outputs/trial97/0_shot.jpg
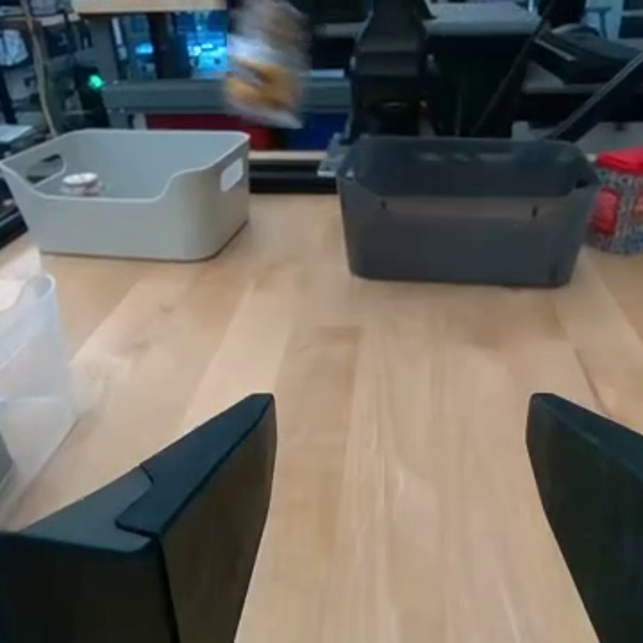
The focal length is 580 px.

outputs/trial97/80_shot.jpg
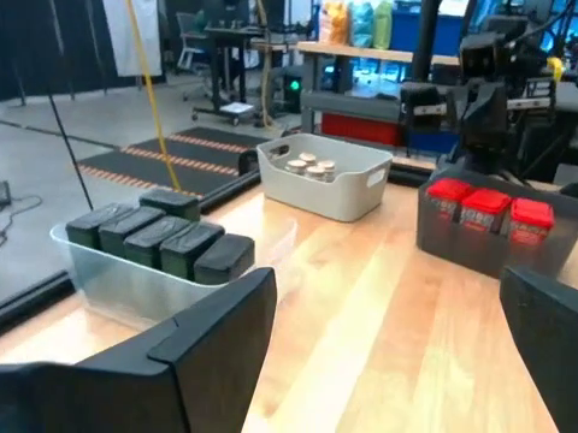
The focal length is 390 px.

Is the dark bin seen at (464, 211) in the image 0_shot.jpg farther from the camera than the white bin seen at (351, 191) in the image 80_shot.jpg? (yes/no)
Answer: no
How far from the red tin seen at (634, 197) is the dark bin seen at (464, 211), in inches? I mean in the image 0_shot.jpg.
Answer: 6.2 inches
